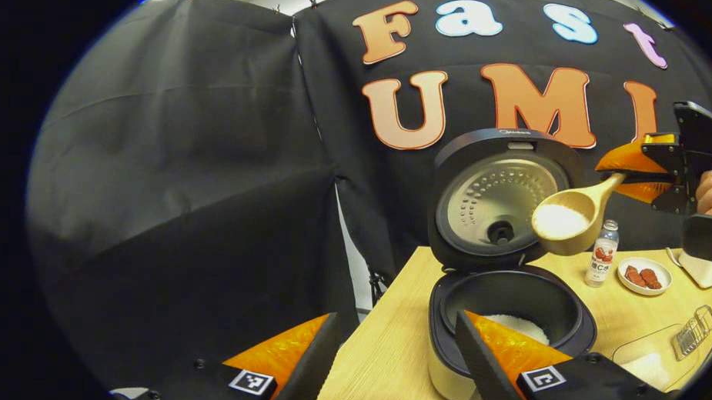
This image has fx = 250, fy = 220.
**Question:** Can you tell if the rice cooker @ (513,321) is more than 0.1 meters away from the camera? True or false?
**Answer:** True.

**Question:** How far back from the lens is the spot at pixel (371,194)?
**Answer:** Roughly 105.7 centimeters.

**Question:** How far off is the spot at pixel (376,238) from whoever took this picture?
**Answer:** I'd estimate 110.1 centimeters.

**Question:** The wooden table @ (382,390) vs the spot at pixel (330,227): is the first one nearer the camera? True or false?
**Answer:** True.

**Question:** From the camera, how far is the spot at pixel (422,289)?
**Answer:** I'd say 58.9 centimeters.

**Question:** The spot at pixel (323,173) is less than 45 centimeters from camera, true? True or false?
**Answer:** False.

